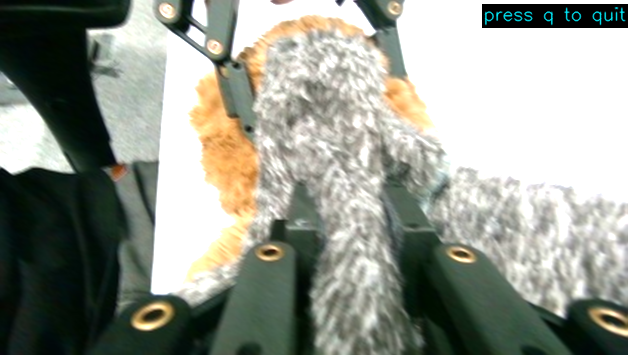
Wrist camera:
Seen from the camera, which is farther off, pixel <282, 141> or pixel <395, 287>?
pixel <282, 141>
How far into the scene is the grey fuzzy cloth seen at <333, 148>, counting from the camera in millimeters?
91
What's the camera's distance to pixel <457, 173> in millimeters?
108
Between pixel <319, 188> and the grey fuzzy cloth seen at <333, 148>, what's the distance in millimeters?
13
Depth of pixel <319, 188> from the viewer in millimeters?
86
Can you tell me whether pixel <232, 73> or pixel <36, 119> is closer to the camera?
pixel <232, 73>
